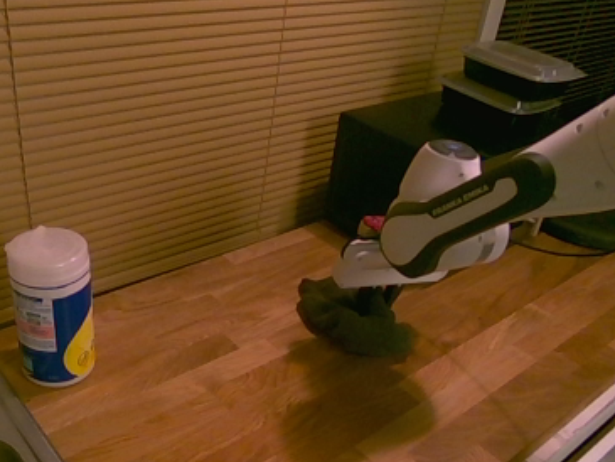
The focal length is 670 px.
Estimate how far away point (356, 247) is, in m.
1.001
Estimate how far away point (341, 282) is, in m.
1.029
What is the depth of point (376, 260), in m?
1.013
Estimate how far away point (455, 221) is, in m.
0.782
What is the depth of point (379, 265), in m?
1.028
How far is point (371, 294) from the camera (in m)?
1.082
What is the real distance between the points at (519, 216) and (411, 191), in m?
0.220
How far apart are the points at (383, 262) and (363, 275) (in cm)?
3.7
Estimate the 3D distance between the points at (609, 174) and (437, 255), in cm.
21.4
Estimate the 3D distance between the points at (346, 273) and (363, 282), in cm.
4.1
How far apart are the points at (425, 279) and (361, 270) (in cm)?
12.9
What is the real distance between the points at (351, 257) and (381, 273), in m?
0.069
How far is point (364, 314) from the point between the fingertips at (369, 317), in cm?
3.1
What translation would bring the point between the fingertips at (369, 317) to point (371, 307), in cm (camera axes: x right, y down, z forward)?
-0.5, -1.9, -4.0
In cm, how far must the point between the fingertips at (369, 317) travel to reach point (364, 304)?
4.5
